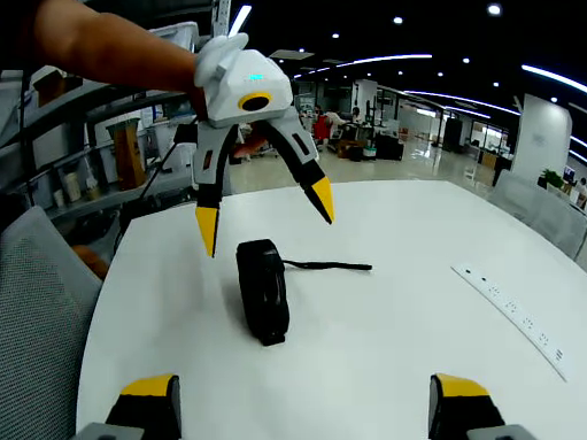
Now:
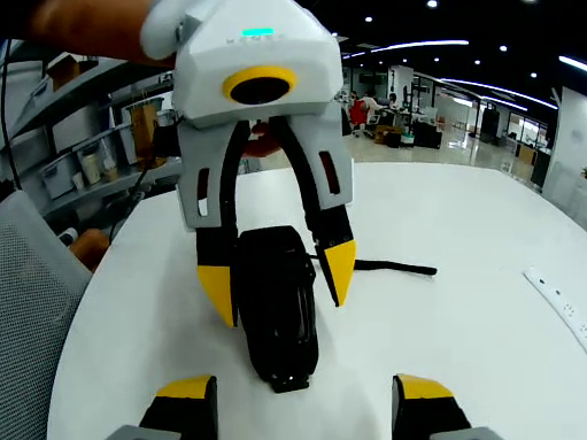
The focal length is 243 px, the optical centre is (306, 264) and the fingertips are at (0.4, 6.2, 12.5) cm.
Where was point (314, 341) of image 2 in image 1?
[286, 309]
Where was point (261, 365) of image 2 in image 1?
[254, 328]
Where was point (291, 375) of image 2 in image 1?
[273, 331]
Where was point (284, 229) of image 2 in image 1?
[263, 240]
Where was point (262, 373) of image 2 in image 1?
[254, 331]
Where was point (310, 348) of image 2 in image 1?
[285, 312]
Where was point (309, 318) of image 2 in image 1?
[283, 293]
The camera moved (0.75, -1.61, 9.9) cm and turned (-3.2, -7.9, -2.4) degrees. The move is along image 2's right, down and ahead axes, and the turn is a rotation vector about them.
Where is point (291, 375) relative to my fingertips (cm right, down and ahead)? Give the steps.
Match in image 1: (273, 331)
Lens distortion: too large to triangulate
Depth by eye: about 14.1 cm
Right of the camera: about -1.0 cm
Down from the camera: about 6.9 cm
From the fingertips = (right, down, depth) - fingertips = (-1.0, 6.9, 14.1) - (0.4, 6.2, 12.5) = (-1.4, 0.7, 1.6) cm
Between the fingers? no
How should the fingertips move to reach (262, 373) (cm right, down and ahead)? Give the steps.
Match in image 1: (254, 331)
Lens distortion: too large to triangulate
Depth by eye: about 14.6 cm
Right of the camera: about -2.9 cm
Down from the camera: about 7.1 cm
From the fingertips = (right, down, depth) - fingertips = (-2.9, 7.1, 14.6) - (0.4, 6.2, 12.5) = (-3.3, 0.9, 2.1) cm
Between the fingers? no
